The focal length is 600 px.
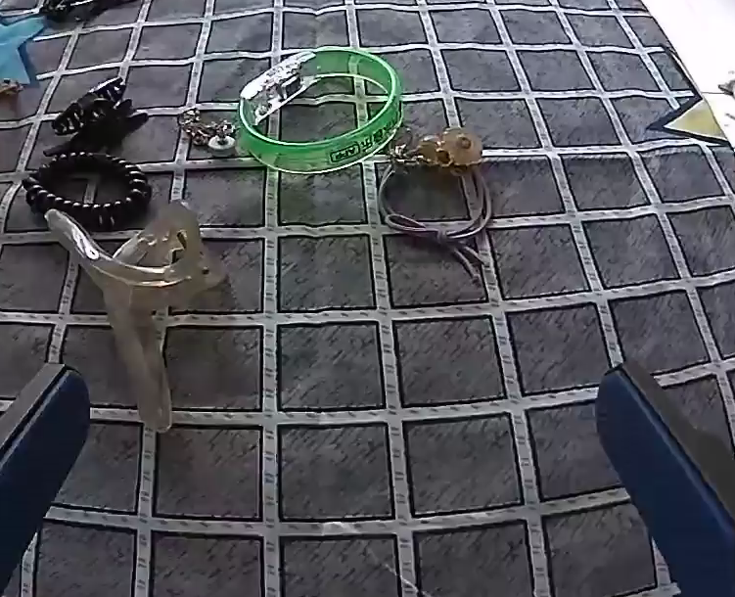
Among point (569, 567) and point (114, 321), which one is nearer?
point (569, 567)

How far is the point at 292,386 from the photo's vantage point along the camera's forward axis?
0.212m

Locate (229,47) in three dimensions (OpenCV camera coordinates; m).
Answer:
(-0.076, -0.136, 0.303)

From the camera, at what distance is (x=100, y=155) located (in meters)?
0.256

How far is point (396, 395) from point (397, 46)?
0.193 m

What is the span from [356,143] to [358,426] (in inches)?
4.44

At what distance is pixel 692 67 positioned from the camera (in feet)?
3.789

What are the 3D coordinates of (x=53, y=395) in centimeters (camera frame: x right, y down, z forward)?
(-5.4, 1.9, 9.4)

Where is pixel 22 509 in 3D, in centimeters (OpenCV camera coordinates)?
(-5.4, 3.6, 8.1)

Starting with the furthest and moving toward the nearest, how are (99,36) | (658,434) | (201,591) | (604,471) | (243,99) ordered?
(99,36) > (243,99) > (604,471) > (201,591) > (658,434)

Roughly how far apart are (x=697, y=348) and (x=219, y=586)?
195mm

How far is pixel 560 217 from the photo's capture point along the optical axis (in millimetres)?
250

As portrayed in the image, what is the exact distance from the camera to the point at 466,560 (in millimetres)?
183

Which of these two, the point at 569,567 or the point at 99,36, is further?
the point at 99,36

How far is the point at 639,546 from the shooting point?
18.2 cm

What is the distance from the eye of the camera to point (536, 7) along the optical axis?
327 mm

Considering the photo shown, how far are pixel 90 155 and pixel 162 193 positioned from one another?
44mm

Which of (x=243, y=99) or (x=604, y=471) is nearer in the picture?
(x=604, y=471)

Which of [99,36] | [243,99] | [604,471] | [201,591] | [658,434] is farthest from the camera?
[99,36]

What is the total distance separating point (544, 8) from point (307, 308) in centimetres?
24.3

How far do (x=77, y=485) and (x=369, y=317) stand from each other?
12.5cm

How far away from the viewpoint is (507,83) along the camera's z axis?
291 millimetres

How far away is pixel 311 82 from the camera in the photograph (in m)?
0.287
